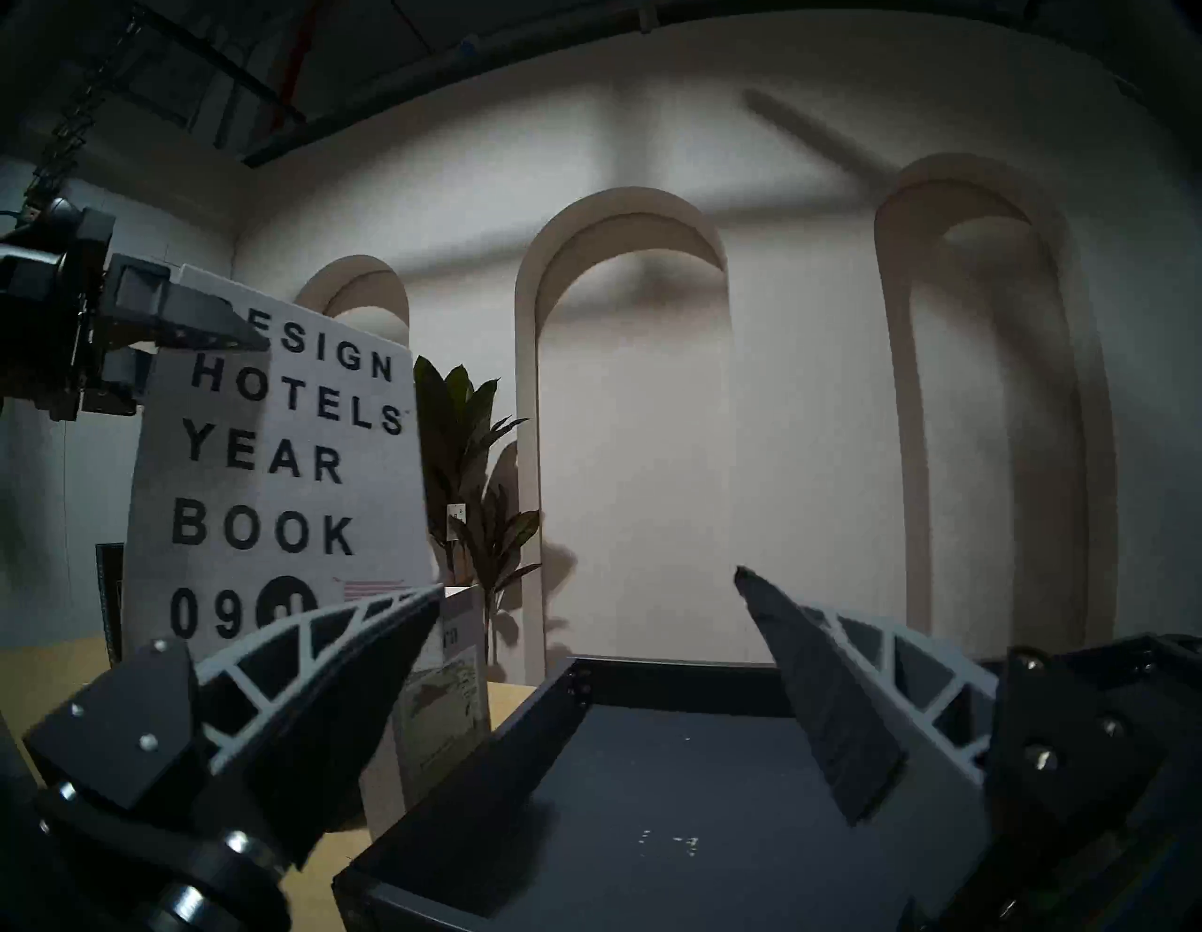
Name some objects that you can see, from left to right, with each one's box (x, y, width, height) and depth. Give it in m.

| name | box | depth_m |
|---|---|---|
| black tray | [334, 658, 573, 274] | 0.341 |
| white box | [360, 586, 130, 253] | 0.393 |
| green potted plant | [414, 357, 126, 278] | 1.624 |

